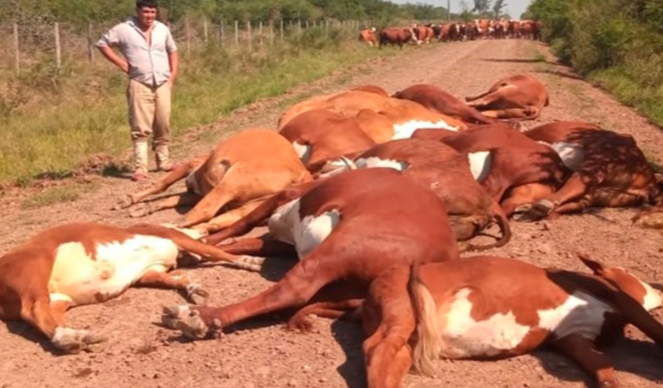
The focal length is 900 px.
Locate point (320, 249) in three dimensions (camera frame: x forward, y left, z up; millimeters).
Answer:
(5205, 64, -321)

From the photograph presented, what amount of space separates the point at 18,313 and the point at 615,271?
11.6ft

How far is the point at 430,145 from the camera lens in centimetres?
779

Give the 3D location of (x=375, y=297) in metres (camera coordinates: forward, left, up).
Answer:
(4.76, -0.23, -0.55)

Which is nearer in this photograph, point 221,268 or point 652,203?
point 221,268

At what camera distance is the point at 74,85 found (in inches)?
739

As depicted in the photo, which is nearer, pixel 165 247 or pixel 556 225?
pixel 165 247

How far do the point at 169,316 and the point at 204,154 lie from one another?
5773mm

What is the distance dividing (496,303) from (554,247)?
7.61ft

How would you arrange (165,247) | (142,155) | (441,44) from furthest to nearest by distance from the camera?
(441,44), (142,155), (165,247)

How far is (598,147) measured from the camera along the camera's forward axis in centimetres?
814

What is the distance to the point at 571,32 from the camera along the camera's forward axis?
34.4 meters

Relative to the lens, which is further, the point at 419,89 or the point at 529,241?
the point at 419,89

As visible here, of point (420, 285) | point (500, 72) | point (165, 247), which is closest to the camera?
point (420, 285)

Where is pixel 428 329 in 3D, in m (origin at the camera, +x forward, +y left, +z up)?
(4.50, -0.48, -0.67)

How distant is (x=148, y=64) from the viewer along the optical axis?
10143mm

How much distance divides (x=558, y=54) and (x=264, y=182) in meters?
29.9

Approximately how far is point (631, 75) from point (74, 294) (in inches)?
698

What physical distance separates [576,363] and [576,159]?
3.77 metres

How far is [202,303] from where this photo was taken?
5.72 m

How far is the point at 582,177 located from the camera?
7845 mm

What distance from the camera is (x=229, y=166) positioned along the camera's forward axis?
7678 millimetres

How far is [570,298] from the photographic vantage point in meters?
4.82
